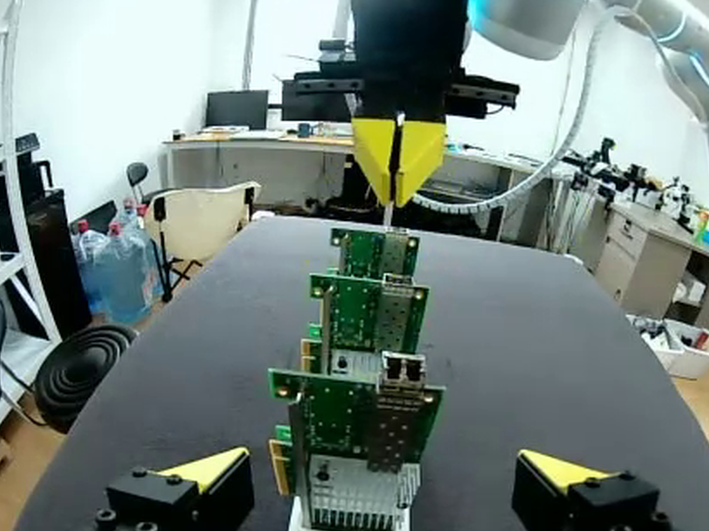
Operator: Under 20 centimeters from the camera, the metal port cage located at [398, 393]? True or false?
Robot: true
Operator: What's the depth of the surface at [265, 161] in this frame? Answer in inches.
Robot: 120.7
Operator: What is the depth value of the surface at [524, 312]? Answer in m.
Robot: 0.473
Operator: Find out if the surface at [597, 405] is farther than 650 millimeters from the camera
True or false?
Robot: false
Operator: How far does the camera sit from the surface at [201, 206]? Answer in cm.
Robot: 133.2
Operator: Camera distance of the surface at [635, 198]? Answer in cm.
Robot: 168.9
